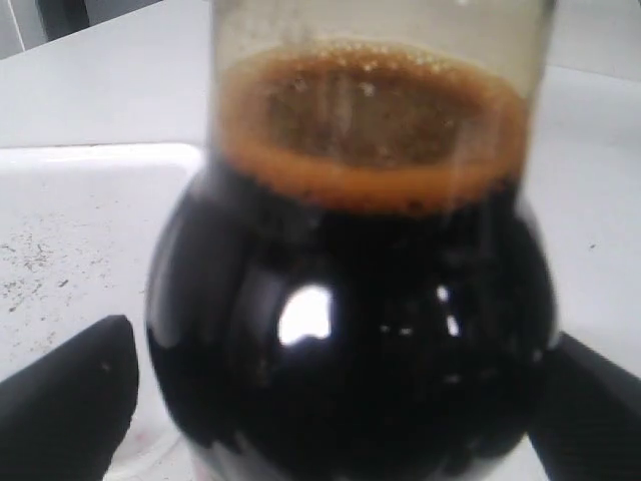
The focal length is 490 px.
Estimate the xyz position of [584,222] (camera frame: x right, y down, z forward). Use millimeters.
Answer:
(183, 3, 344)

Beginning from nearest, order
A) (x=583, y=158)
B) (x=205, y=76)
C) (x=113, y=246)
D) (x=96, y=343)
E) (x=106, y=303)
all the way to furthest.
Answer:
1. (x=96, y=343)
2. (x=106, y=303)
3. (x=113, y=246)
4. (x=583, y=158)
5. (x=205, y=76)

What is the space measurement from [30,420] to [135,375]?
4.0 centimetres

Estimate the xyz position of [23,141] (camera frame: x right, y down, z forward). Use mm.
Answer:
(-235, -61, 397)

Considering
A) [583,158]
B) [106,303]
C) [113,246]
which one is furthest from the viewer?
[583,158]

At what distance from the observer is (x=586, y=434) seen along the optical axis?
0.09 meters

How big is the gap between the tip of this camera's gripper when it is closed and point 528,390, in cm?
4.6

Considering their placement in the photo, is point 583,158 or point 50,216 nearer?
point 50,216

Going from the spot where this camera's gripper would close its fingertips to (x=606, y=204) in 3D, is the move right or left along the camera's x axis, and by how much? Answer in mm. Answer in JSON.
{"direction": "right", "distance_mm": 208}

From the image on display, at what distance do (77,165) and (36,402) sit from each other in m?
0.32

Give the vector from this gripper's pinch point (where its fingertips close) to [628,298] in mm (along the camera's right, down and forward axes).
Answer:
(176, 14, 166)

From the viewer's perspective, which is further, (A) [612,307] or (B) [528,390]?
(A) [612,307]

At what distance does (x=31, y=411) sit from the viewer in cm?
7.8

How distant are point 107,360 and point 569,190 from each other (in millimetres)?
363

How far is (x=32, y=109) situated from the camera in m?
0.44

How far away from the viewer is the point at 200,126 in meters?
0.43

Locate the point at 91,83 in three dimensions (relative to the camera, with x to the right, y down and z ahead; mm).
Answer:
(-222, -132, 487)

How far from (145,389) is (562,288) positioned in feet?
0.77

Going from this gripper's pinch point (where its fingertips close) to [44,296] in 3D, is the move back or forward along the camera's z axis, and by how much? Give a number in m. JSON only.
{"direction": "forward", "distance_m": 0.149}

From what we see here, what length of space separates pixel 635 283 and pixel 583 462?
249mm

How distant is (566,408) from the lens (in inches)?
3.74

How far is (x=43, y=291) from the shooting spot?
27.1cm

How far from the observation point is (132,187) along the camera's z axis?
0.35 m

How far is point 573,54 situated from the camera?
2.055 feet

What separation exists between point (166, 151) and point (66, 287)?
0.461ft

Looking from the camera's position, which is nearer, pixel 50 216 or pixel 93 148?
pixel 50 216

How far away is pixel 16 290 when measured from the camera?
27.2 cm
